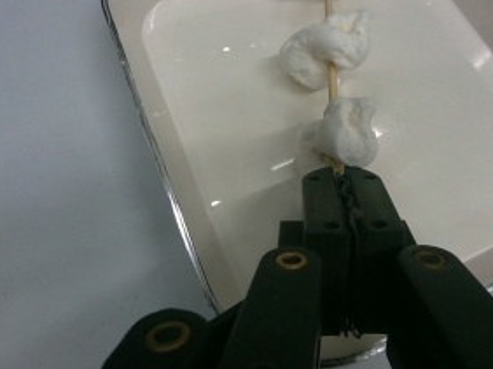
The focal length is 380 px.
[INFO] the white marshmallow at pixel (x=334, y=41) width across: 1.4 centimeters
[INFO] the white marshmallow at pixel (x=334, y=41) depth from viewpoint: 10.3 centimeters
